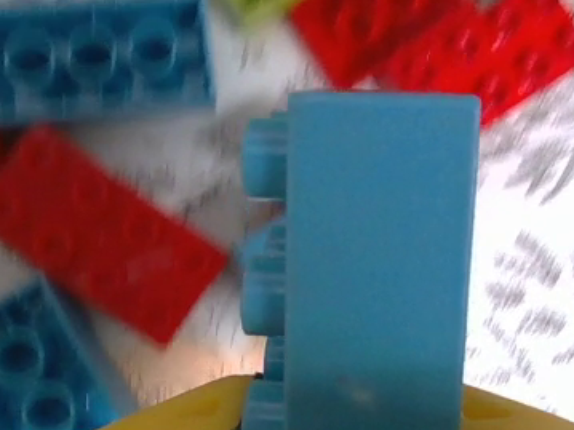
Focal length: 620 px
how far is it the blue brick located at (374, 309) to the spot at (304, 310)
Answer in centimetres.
0.7 cm
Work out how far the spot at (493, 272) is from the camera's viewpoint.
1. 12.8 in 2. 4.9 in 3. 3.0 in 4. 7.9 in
4
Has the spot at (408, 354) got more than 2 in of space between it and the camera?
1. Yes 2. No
1
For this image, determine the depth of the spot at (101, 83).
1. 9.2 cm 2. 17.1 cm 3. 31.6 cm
2
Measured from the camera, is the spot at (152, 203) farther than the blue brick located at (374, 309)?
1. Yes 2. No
1
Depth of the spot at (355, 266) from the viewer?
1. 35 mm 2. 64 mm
2
